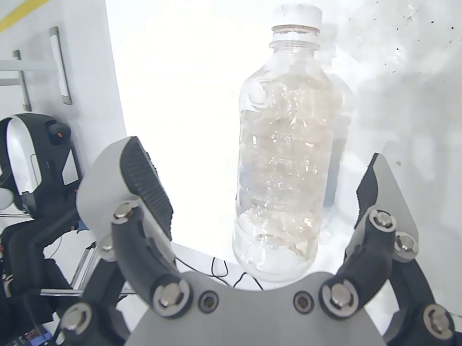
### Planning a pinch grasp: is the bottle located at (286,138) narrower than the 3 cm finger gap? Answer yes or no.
no

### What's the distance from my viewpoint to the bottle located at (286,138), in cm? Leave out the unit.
13.7

